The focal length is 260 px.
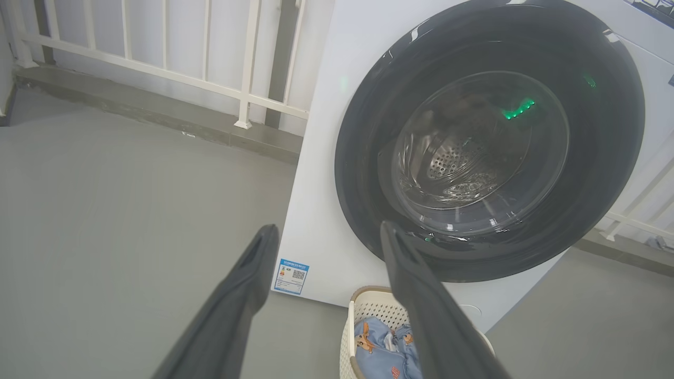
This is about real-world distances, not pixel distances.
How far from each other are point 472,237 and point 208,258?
2.059 ft

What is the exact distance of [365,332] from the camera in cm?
55.8

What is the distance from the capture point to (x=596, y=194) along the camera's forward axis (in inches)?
16.20

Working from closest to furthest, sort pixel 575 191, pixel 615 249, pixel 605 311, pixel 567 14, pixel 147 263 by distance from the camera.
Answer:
1. pixel 567 14
2. pixel 575 191
3. pixel 147 263
4. pixel 605 311
5. pixel 615 249

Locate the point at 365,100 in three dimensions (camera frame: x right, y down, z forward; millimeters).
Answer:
(43, -115, 370)

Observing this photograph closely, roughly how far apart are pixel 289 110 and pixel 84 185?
2.559 ft

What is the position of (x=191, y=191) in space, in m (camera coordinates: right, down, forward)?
(-0.492, 0.034, 0.894)

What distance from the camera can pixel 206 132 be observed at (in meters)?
1.185

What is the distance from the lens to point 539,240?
466mm

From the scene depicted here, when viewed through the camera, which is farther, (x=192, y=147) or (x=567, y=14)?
(x=192, y=147)

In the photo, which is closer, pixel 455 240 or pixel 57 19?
pixel 455 240

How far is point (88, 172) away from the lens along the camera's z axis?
2.712 ft

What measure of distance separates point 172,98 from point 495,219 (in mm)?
1473

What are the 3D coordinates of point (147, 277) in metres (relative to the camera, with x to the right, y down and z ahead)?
(-0.431, 0.218, 0.587)

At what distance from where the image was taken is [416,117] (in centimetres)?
42.2

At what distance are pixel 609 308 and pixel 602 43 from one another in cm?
115.0

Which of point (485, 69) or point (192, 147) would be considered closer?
point (485, 69)

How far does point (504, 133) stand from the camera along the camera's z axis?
44.0cm

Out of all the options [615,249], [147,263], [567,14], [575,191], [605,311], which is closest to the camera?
[567,14]

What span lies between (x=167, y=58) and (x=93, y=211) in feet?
2.483

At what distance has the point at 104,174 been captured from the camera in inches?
33.31

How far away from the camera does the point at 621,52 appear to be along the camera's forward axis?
31.9 cm

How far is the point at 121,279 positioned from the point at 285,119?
90.7 centimetres
